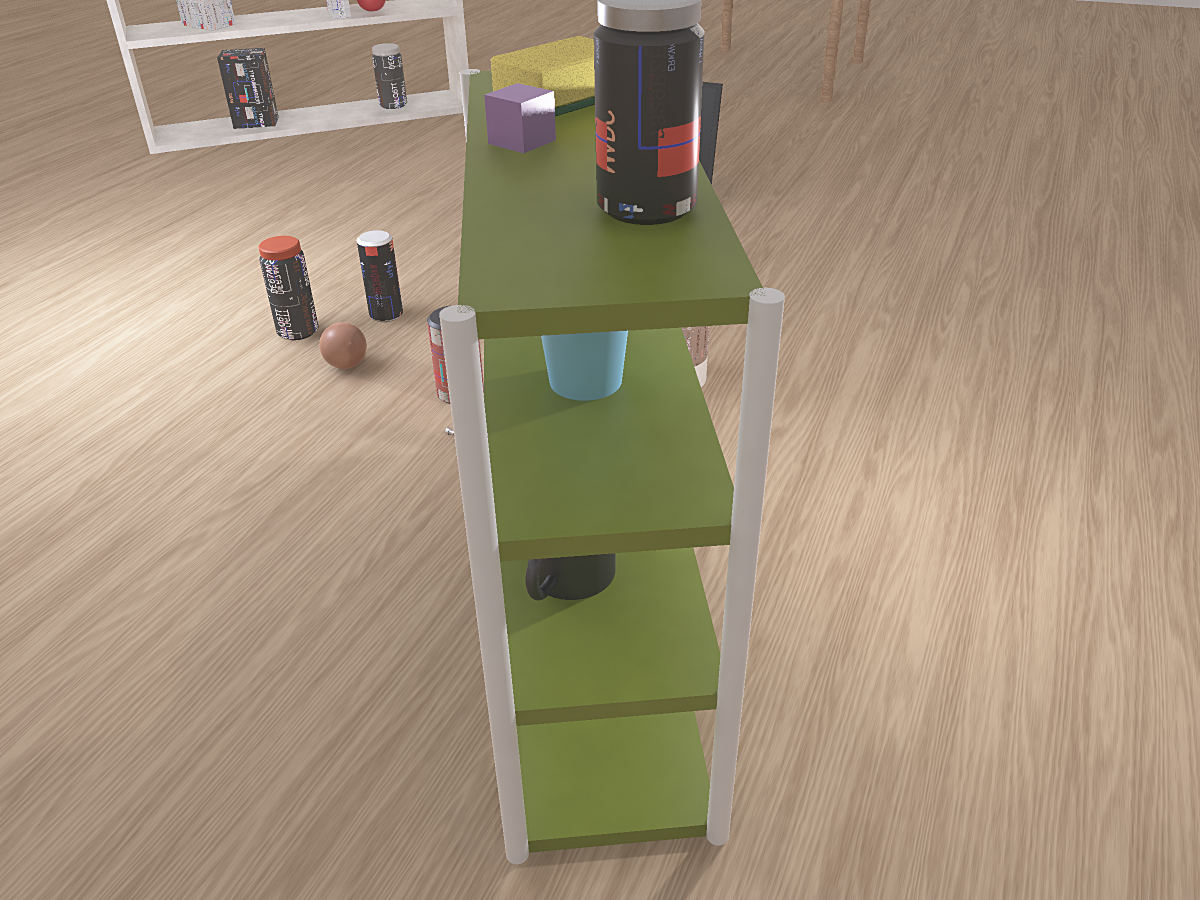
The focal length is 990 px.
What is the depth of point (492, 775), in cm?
87.1
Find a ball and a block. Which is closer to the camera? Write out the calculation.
Ball: at (343, 345), depth ~ 139.6 cm
Block: at (520, 117), depth ~ 70.5 cm
Compare the depths: 70.5 < 139.6
Answer: block
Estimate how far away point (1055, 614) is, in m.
1.02
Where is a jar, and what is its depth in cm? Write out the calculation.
Location: (288, 287)
Opposite edges: (277, 236), (298, 339)
Size in pixels = sqrt((298 - 277)**2 + (339 - 236)**2) = 105 px
Actual size ~ 15.6 cm
Depth = focal length * actual size / size in pixels = 990 * 15.6 / 105 = 147.1 cm
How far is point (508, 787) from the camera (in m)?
0.74
